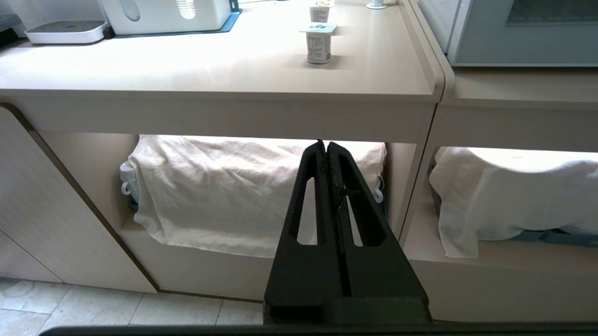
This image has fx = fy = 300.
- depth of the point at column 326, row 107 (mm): 522
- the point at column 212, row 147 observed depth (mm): 903
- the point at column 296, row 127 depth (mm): 559
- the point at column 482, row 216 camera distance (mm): 781
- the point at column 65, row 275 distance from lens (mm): 1185
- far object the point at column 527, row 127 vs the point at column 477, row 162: point at column 477, row 162
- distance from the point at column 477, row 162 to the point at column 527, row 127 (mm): 267
